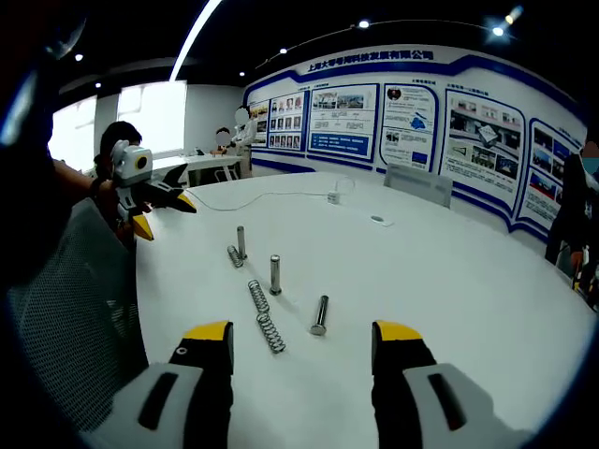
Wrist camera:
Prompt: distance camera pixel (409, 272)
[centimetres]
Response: 32.0 centimetres

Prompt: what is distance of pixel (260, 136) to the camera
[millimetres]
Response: 3891 millimetres

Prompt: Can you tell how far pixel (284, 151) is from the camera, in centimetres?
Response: 342.8 centimetres

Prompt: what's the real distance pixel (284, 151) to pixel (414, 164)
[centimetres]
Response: 233.8 centimetres

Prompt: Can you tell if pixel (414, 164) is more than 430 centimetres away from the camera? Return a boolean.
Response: false

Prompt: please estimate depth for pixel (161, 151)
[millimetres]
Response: 3245 millimetres

